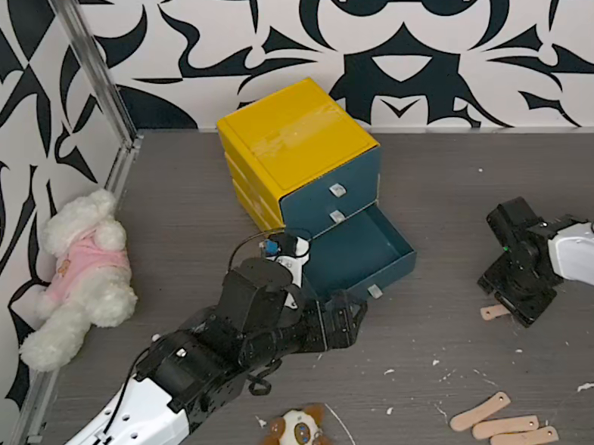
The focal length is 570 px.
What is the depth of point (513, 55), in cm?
112.6
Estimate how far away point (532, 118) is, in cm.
124.9
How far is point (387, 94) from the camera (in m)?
1.204
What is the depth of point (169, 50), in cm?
110.8
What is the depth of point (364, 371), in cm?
90.1
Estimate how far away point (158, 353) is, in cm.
54.7
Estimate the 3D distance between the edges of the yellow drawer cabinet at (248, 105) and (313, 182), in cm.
19.2
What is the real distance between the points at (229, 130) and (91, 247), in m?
0.296
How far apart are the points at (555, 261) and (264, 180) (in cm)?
43.0
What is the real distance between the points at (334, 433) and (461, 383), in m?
0.209
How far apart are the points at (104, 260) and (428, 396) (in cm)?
55.7
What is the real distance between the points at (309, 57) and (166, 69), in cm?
28.8
